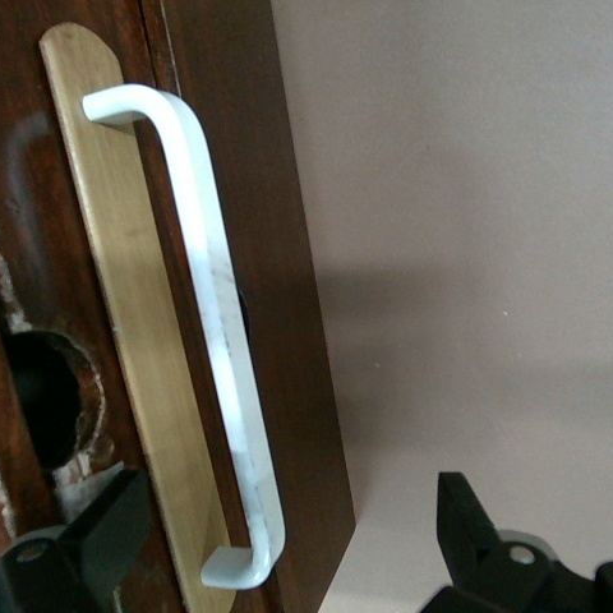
For a student exercise: find the displacement, in the gripper frame, from the fingertips to the bar at column 224, row 340. In millimetres, please. A rough figure will do. Number only. Count right and up and forward as positive.
(-19, +55, -11)

